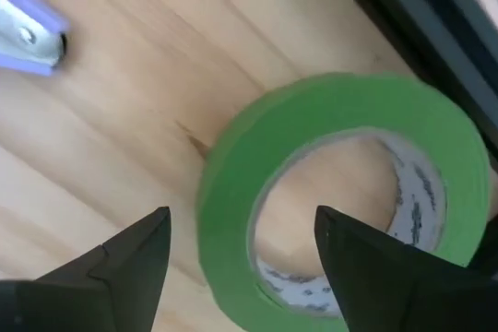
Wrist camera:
**Question:** Which way should the camera pan to push the green tape roll at (336, 106) further from the centre of the view, right or left?
**Answer:** left

**Question:** Were the photo printed and hung upside down on a wall, which of the purple staple remover at (10, 38) or the green tape roll at (336, 106) would be seen nearer the ceiling?
**Answer:** the green tape roll

**Question:** To get the purple staple remover at (10, 38) centred in the shot as soon as possible, should the camera turn right or left?
**Answer:** left

**Question:** If a loop walks image rows from top to bottom, which of the purple staple remover at (10, 38) or the green tape roll at (336, 106) does it hit first?
**Answer:** the purple staple remover

**Question:** Reading the image from its left edge, does the green tape roll at (336, 106) come later than the purple staple remover at (10, 38)?
**Answer:** yes

